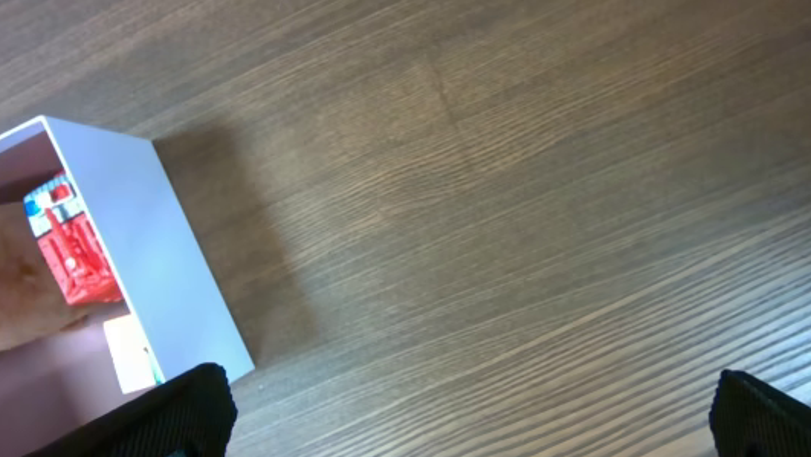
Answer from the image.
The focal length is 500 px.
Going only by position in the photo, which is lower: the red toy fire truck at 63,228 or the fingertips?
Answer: The fingertips.
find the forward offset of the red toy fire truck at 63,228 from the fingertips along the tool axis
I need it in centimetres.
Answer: Around 19.5 cm.
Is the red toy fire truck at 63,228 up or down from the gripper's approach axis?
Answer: Down.
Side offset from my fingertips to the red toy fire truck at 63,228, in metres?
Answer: Left: 0.251 m.
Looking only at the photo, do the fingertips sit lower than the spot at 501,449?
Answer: No.
